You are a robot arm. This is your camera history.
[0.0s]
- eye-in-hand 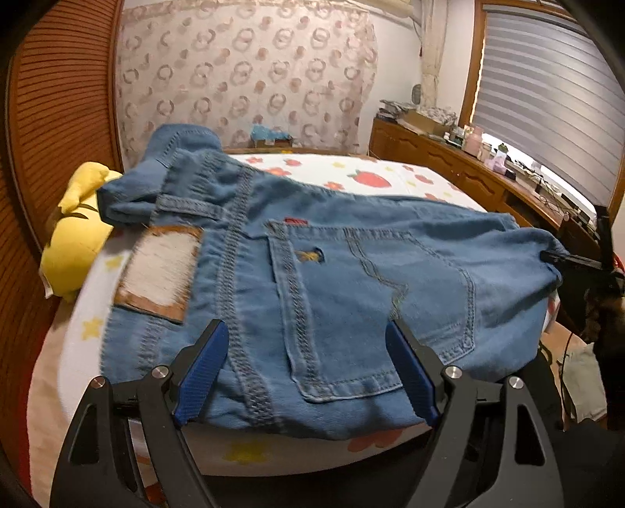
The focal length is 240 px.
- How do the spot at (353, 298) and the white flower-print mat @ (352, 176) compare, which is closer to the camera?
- Between the spot at (353, 298) and the white flower-print mat @ (352, 176), the one that comes first in depth is the spot at (353, 298).
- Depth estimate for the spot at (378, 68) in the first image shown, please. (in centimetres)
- Seen from the camera, the spot at (378, 68) in the first image shown lies at a depth of 159.6 cm.
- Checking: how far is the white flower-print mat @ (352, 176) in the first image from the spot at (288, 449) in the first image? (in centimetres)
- The vector from the white flower-print mat @ (352, 176) in the first image to the spot at (288, 449) in the first image has a length of 41.0 cm.
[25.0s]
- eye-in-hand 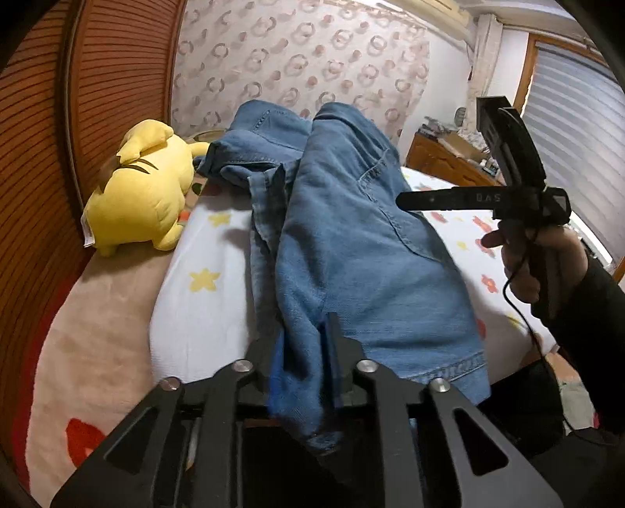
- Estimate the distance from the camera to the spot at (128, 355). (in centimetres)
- From the viewpoint of this photo, the spot at (128, 355) is 28.9 cm away.
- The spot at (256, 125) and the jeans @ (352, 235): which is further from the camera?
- Of the spot at (256, 125) and the jeans @ (352, 235), the one sitting further away is the spot at (256, 125).
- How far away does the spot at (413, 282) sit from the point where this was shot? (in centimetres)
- The distance between the lens and the spot at (413, 282) is 15.1 cm.
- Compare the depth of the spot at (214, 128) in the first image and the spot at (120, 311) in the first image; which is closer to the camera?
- In the comparison between the spot at (214, 128) in the first image and the spot at (120, 311) in the first image, the closer to the camera is the spot at (120, 311) in the first image.
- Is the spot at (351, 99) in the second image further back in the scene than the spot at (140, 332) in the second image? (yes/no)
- yes
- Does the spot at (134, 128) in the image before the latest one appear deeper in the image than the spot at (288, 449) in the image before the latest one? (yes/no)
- yes
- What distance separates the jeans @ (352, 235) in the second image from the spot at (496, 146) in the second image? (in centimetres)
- A straight line from the jeans @ (352, 235) in the second image to the spot at (496, 146) in the second image would be 17.1 cm long.
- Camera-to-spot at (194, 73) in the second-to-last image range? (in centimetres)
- The z-distance from the camera to the spot at (194, 73) in the second-to-last image is 127.3 cm.
